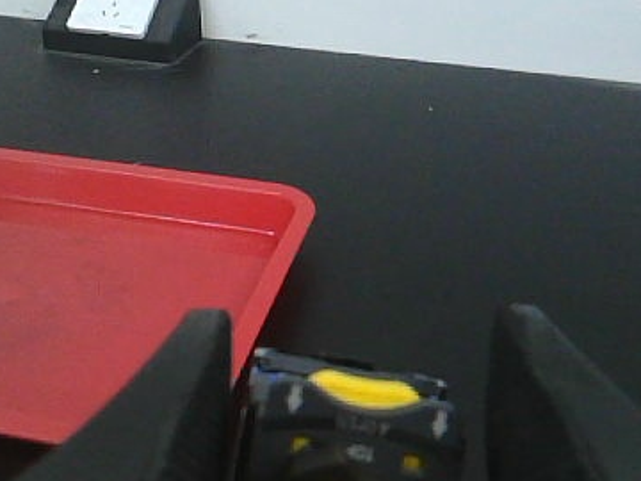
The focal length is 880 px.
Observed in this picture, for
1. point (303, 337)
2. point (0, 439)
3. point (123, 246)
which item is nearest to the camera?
point (0, 439)

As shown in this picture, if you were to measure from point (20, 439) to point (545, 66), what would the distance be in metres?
0.676

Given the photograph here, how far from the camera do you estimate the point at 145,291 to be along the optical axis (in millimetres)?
587

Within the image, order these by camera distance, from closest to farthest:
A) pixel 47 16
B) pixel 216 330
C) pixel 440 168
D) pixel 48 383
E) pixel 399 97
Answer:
pixel 216 330 < pixel 48 383 < pixel 440 168 < pixel 399 97 < pixel 47 16

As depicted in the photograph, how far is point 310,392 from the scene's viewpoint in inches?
4.37

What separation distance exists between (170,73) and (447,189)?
13.87 inches

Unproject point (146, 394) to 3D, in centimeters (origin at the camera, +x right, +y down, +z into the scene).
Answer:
(-1.8, 1.6, 9.5)

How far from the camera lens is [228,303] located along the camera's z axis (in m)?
0.577

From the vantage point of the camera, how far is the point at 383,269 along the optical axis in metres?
0.613

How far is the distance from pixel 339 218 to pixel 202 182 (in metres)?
0.106

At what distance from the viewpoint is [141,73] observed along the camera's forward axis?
2.977 ft

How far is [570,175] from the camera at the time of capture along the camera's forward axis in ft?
2.414

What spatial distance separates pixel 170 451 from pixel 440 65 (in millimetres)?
891

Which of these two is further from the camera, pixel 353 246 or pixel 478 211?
pixel 478 211

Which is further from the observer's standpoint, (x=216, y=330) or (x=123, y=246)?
(x=123, y=246)

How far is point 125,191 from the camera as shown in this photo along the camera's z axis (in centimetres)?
66.2

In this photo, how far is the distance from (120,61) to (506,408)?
0.883 metres

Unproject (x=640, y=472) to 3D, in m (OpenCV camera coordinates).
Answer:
(0.028, 0.020, 0.079)

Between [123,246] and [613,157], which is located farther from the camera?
[613,157]

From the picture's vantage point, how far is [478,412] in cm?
49.8

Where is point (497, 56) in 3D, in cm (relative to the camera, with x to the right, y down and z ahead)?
(19.1, -19.8, 93.1)

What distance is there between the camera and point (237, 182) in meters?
0.651

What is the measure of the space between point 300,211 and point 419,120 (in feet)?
0.820
